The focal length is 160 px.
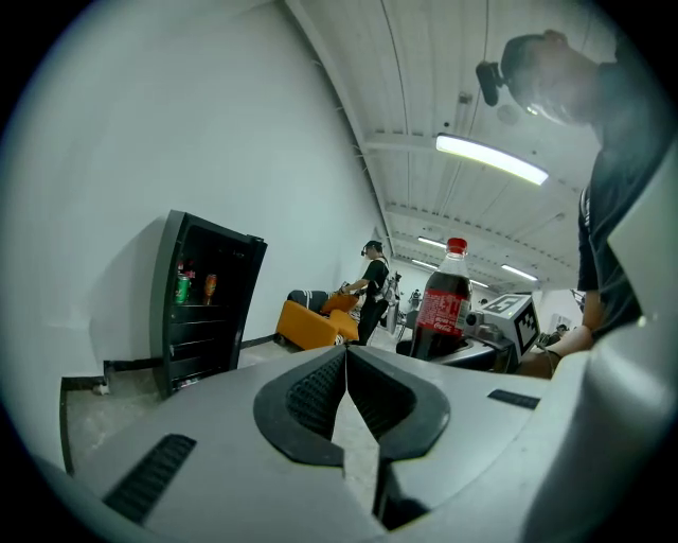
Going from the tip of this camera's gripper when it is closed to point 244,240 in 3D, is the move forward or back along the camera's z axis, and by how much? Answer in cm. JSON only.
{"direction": "forward", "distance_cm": 57.8}

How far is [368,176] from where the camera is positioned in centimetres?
250.3

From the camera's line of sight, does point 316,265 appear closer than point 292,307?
No

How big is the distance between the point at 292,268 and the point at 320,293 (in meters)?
0.71

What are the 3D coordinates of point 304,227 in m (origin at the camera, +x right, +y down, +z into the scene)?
(-0.378, -0.440, 1.607)

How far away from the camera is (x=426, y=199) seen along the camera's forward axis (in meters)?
2.63

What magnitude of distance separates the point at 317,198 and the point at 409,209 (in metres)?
2.39

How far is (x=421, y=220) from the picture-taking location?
3.27 metres

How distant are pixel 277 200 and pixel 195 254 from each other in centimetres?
74.9

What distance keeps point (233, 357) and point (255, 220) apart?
948mm

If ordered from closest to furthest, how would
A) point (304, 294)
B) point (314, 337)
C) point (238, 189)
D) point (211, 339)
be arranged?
point (211, 339)
point (238, 189)
point (314, 337)
point (304, 294)

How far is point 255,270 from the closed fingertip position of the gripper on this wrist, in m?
0.78

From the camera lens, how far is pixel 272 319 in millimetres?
1581

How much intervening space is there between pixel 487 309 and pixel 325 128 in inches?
75.68

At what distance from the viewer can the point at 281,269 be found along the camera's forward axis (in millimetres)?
1496

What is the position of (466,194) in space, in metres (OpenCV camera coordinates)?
(1.969, -1.179, 1.987)

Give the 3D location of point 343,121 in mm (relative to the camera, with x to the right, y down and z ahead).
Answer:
(33, -1753, 1485)

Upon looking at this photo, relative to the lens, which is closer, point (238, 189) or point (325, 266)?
point (238, 189)

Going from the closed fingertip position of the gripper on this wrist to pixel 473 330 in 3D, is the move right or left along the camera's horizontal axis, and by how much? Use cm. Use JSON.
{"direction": "right", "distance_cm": 19.1}

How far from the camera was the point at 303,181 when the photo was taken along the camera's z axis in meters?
1.38

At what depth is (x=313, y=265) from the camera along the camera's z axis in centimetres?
195.5

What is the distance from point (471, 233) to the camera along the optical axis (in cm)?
266.4

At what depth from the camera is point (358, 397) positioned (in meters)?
0.09

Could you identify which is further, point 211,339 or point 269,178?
point 269,178

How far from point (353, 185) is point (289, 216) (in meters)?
1.28

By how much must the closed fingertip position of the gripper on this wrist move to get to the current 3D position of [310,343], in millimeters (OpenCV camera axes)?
(-321, 715, 1457)

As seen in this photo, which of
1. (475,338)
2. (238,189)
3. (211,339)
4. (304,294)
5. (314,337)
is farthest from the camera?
(304,294)
